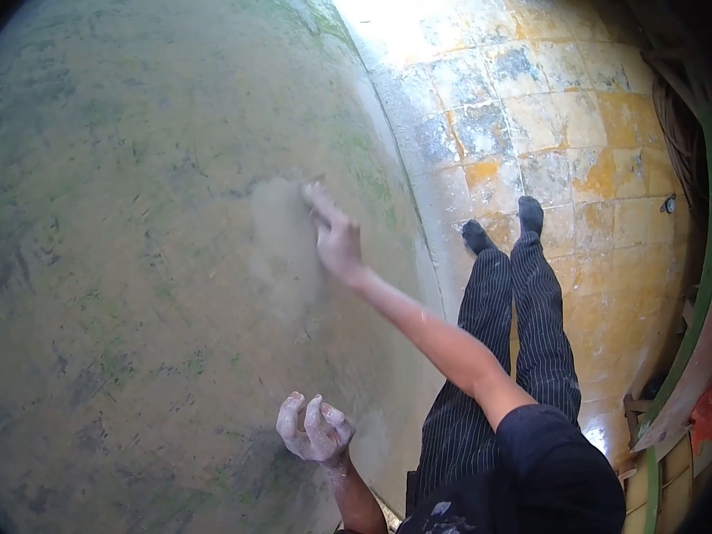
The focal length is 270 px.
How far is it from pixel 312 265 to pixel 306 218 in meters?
0.072

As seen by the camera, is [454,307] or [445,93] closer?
[445,93]

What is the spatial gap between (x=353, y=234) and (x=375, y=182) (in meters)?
0.313

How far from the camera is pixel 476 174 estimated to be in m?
0.861

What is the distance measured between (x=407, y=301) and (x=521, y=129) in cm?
78.1

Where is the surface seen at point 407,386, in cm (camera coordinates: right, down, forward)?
(13.9, 31.2, 66.0)

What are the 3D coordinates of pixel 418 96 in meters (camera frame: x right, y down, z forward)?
(0.222, -0.587, 0.791)

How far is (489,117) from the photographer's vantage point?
0.739m

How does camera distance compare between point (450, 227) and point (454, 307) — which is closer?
point (450, 227)

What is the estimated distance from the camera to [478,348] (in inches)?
13.26

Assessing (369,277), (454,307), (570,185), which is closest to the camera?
(369,277)

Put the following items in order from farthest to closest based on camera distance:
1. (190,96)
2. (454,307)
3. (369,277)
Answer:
(454,307), (369,277), (190,96)

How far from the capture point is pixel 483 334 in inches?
27.24

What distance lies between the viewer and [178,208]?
8.76 inches

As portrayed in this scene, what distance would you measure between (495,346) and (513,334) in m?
0.111

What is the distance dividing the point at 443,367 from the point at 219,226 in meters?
0.340

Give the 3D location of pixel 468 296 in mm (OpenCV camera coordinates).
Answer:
(378, 96, 857)

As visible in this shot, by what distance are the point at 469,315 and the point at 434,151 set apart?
0.568m

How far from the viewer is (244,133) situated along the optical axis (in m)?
0.306

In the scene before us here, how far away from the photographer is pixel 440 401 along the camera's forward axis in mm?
587

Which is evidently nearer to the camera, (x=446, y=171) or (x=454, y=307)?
(x=446, y=171)

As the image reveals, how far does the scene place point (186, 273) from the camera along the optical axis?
0.734 feet

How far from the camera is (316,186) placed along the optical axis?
1.390 ft
